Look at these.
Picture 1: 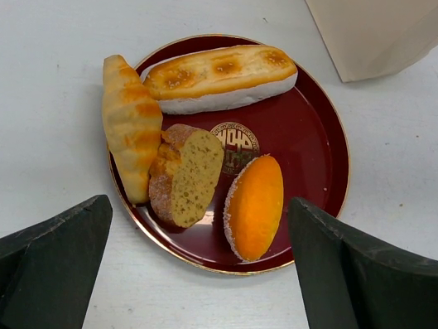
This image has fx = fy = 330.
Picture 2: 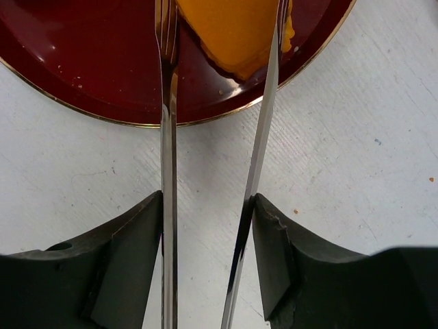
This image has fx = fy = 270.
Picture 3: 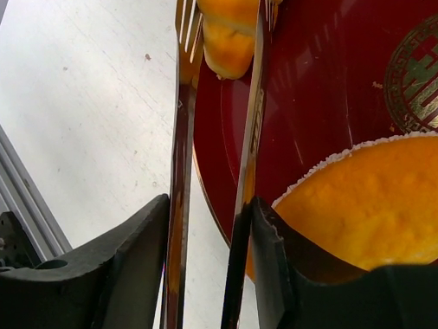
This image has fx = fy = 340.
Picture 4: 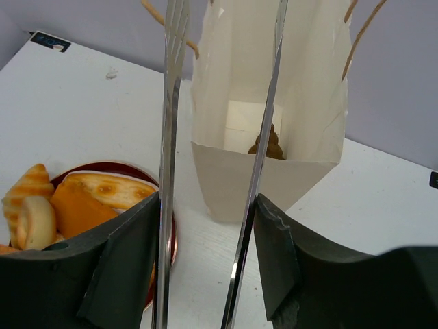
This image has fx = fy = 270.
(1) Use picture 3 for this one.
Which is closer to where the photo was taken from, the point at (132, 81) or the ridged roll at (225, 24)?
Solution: ridged roll at (225, 24)
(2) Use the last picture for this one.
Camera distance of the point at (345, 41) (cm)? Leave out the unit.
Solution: 27.6
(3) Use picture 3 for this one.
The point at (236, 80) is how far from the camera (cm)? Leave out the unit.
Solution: 22.8
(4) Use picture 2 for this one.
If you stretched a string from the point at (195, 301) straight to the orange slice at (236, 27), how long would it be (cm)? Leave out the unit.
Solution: 24.1
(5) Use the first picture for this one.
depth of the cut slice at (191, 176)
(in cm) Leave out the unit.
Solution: 34.4
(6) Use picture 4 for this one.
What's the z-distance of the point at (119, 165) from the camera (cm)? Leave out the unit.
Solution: 52.1
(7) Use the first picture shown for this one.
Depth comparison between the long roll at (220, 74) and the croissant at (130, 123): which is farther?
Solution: long roll
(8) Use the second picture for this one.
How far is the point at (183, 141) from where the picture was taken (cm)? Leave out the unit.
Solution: 22.7
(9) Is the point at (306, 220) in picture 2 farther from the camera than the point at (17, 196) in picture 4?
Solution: No
